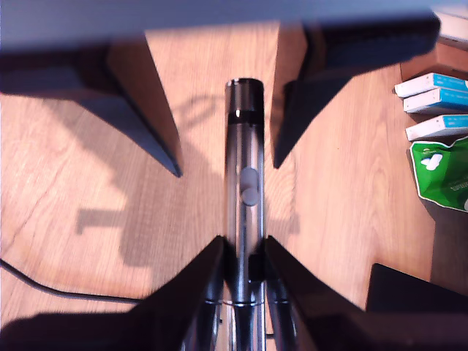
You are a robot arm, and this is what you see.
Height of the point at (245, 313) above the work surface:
17.9cm
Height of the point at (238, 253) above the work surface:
18.0cm
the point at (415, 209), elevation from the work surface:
0.0cm
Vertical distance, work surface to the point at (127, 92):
19.8cm
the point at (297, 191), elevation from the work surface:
0.0cm
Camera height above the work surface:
29.8cm
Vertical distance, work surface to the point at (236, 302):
17.8cm
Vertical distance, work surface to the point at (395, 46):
24.8cm
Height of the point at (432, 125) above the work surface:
3.7cm
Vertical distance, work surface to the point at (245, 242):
18.1cm
